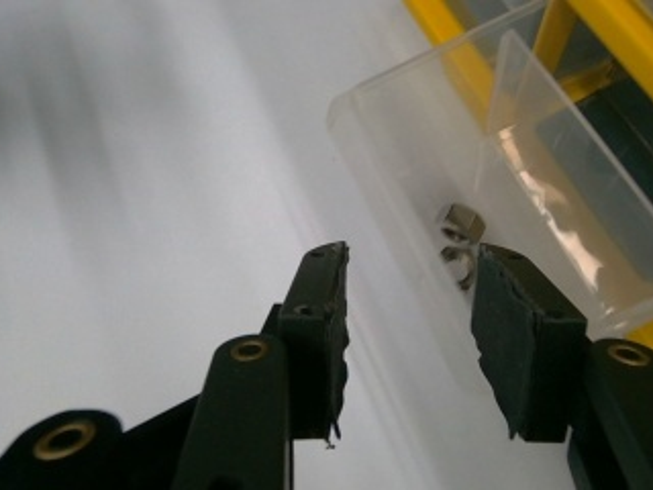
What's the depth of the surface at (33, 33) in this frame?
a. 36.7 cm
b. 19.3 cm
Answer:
a
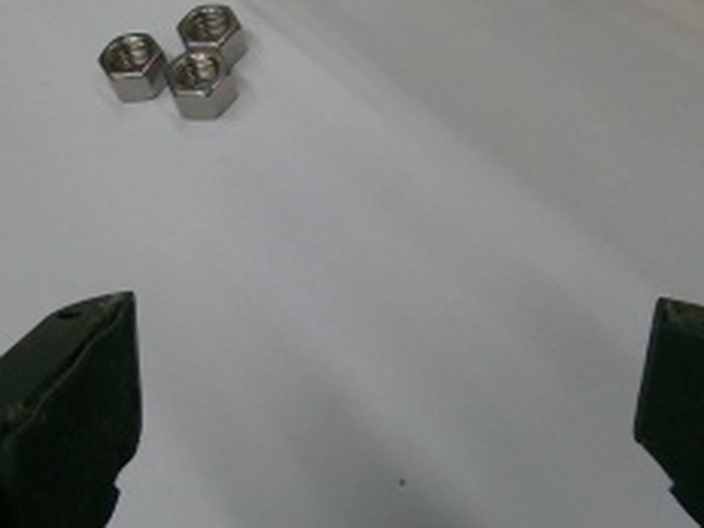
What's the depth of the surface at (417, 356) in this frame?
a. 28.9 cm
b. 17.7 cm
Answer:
b
